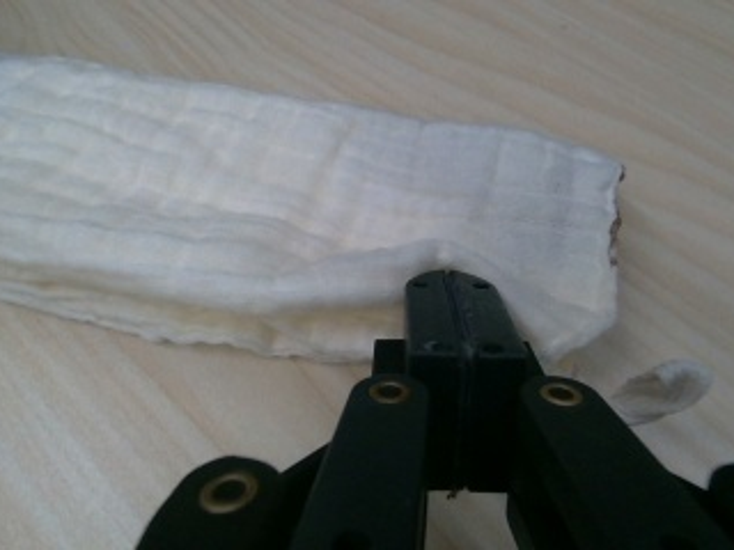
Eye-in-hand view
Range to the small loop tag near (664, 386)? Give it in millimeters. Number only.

88

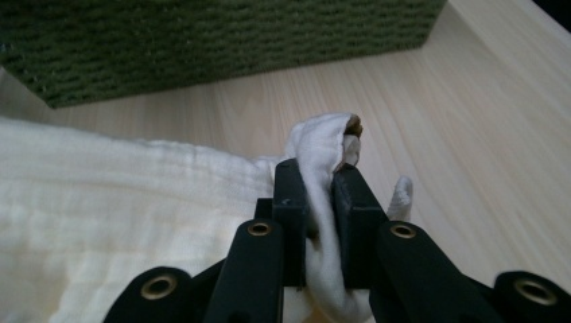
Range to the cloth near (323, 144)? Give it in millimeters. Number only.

93

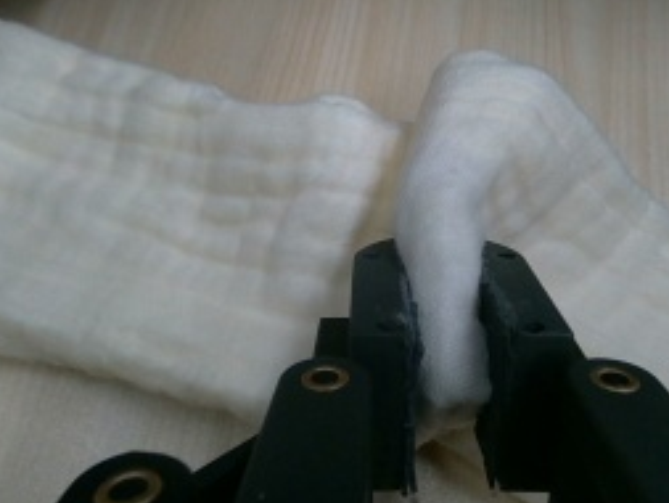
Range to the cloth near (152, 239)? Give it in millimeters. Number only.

114

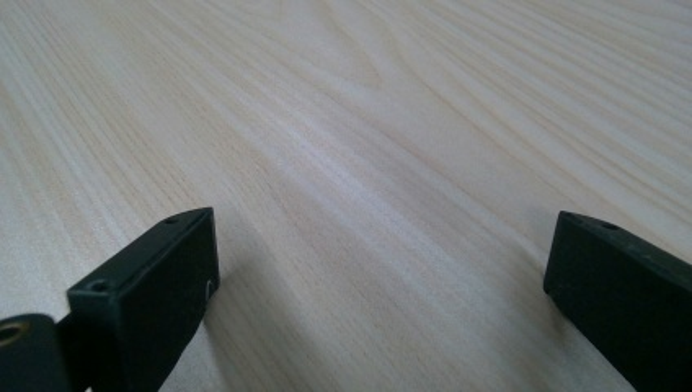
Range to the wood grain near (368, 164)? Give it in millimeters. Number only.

117

